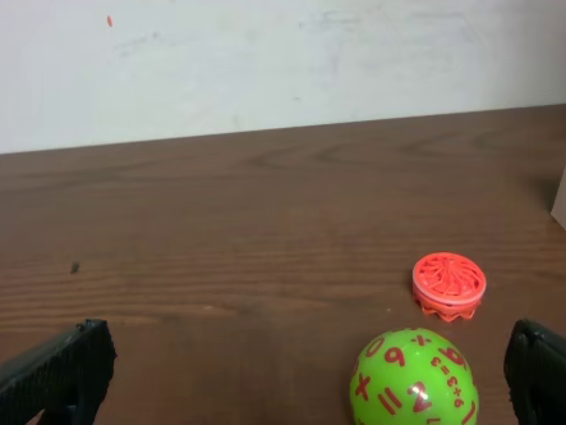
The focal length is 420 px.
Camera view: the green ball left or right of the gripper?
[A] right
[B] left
[A] right
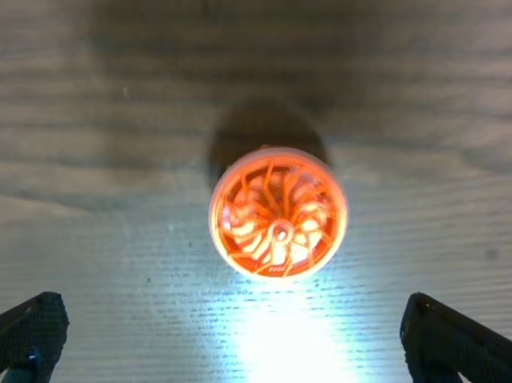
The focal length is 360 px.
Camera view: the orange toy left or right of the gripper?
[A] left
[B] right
[B] right
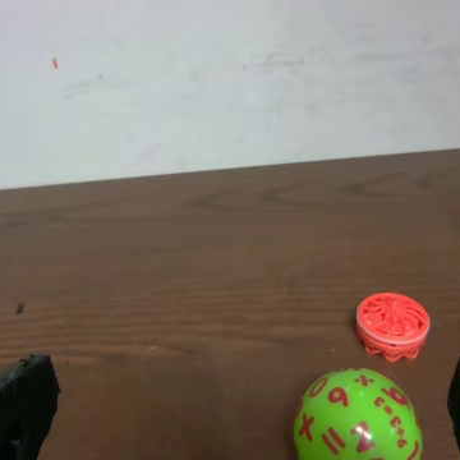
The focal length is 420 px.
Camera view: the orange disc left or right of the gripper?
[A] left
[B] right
[B] right
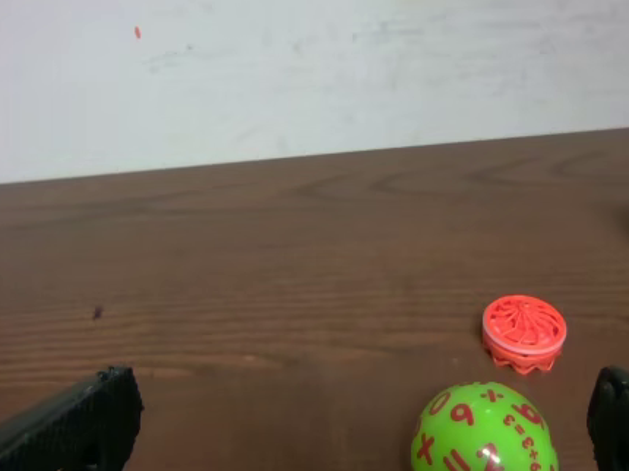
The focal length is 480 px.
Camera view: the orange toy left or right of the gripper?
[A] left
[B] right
[B] right
